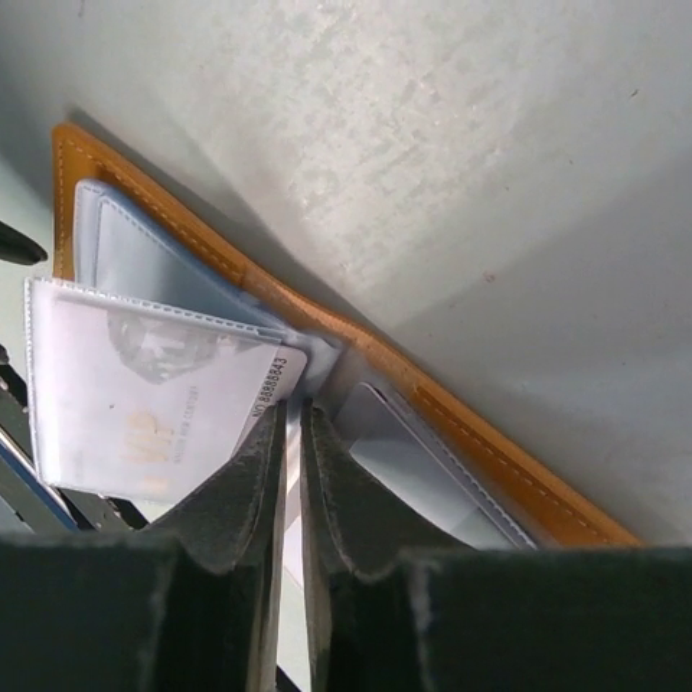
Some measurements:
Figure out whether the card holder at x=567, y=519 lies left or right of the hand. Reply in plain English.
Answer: Going by the photo, right.
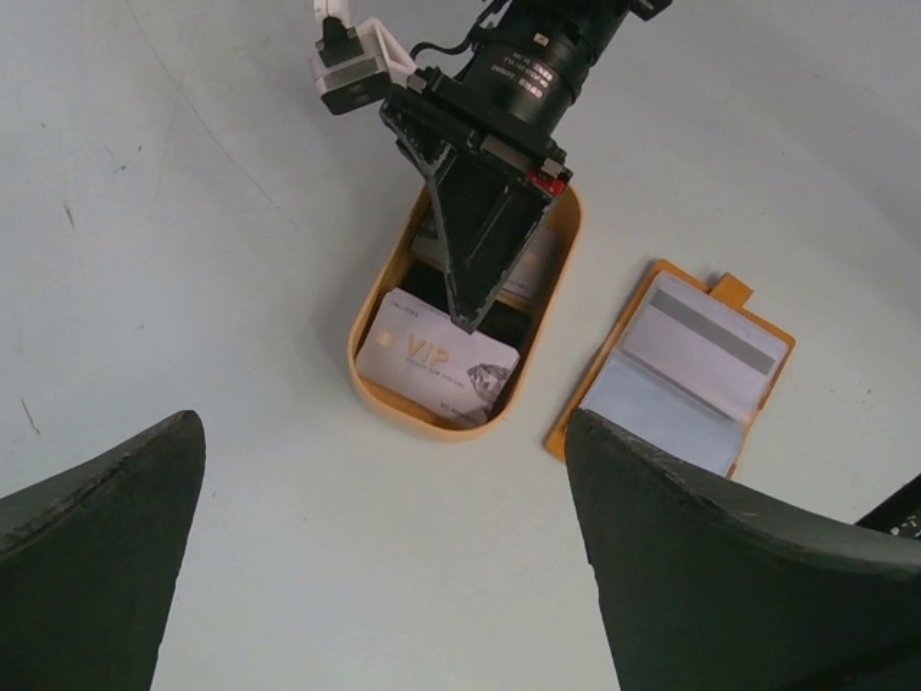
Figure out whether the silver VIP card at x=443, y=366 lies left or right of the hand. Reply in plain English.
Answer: Going by the photo, right.
